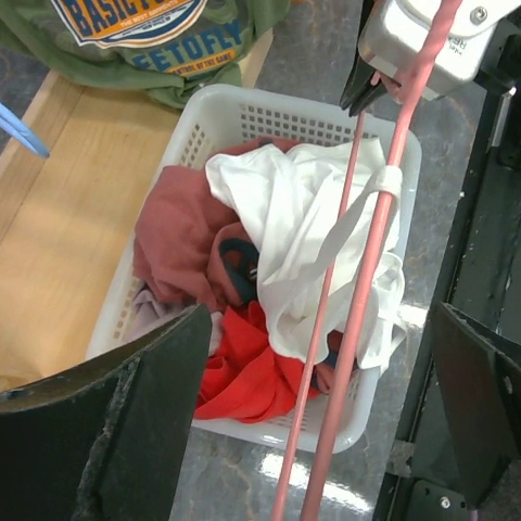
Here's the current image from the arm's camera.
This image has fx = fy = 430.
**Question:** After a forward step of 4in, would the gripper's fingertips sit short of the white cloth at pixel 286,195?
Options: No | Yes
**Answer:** Yes

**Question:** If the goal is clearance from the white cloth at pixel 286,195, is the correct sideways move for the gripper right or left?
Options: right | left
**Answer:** right

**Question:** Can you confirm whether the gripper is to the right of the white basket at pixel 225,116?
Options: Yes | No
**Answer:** Yes

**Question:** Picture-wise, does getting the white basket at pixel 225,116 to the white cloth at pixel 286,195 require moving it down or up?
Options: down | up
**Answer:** down

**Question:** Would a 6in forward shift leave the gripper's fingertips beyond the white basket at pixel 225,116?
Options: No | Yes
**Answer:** No

